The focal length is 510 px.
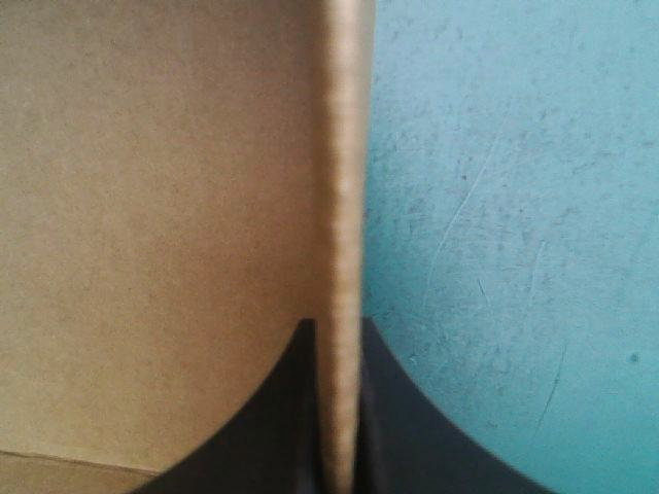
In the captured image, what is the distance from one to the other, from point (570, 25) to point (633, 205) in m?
0.092

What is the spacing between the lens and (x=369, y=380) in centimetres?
9.0

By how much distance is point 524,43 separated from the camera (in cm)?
25.1

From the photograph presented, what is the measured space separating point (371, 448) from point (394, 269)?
7.32 inches

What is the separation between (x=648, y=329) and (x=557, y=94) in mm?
121

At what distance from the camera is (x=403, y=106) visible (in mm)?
255

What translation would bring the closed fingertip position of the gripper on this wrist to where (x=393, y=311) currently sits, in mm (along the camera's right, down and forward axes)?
(31, 12, 131)

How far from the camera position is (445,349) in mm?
251

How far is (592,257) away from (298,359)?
0.655 feet

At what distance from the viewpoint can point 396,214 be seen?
0.254 metres

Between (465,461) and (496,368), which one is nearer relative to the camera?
(465,461)

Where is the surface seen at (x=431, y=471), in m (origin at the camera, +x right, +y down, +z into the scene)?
(0.013, 0.031, 0.064)

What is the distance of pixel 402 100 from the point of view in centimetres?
25.5

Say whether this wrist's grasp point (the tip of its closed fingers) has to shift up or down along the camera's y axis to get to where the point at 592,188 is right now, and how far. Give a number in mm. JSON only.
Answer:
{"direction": "up", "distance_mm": 49}

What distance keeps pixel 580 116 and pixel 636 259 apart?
7.4 centimetres

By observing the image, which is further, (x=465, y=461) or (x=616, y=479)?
(x=616, y=479)

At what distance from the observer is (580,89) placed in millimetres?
249

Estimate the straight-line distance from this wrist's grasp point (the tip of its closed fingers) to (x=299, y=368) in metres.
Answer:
0.030

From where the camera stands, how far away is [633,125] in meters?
0.246

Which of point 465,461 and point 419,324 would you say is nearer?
point 465,461

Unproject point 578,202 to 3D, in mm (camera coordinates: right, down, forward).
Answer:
(120, -10, 247)

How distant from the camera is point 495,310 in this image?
249 mm

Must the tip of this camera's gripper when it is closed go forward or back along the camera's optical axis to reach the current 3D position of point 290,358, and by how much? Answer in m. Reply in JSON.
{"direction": "back", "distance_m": 0.024}

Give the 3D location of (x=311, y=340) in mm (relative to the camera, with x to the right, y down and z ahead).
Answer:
(-4, 25, 106)

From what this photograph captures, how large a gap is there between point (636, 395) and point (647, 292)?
0.161ft
